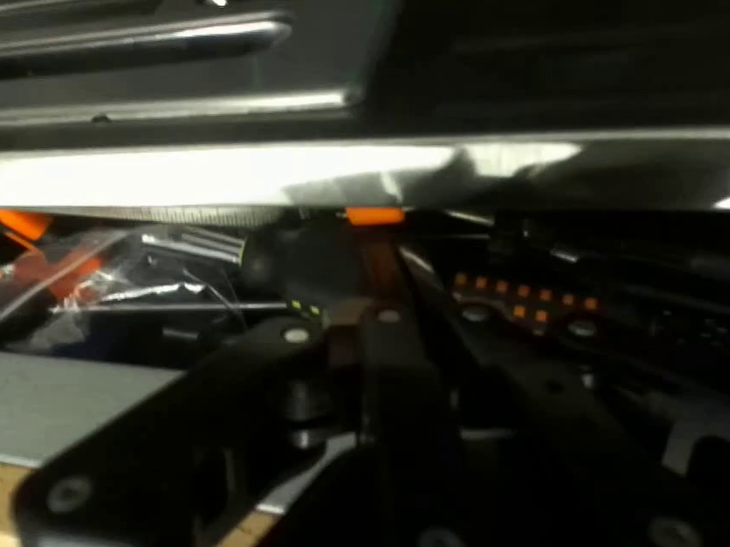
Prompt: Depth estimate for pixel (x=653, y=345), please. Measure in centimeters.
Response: 12.1 centimeters.

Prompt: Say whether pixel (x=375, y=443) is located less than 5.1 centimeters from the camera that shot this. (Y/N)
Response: N.

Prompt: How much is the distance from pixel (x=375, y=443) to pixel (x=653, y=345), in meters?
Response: 0.063 meters.

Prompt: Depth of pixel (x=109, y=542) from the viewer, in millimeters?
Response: 80 millimeters.

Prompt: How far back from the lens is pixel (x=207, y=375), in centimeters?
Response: 10.7 centimeters.

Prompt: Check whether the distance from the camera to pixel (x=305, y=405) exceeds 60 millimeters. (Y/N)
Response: Y.

